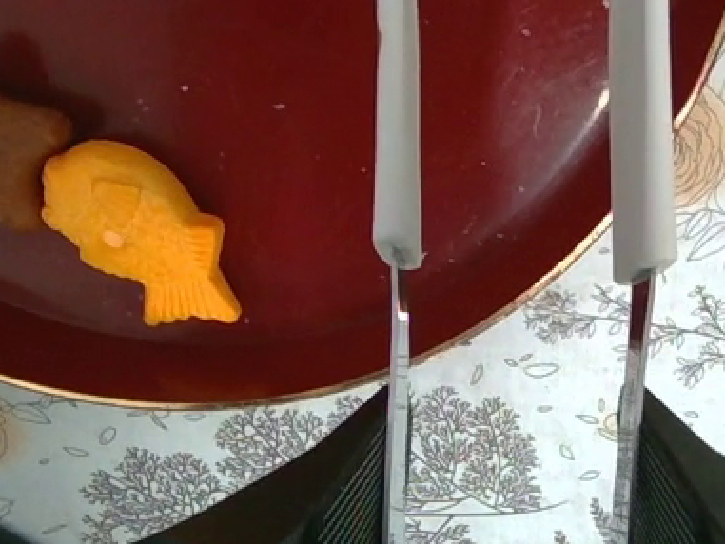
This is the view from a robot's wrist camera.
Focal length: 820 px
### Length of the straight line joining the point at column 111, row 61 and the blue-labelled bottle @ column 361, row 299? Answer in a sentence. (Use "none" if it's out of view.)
none

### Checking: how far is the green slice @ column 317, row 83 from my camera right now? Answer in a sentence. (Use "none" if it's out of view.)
none

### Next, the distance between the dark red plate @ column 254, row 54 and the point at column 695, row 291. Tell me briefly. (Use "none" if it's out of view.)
149mm or so.

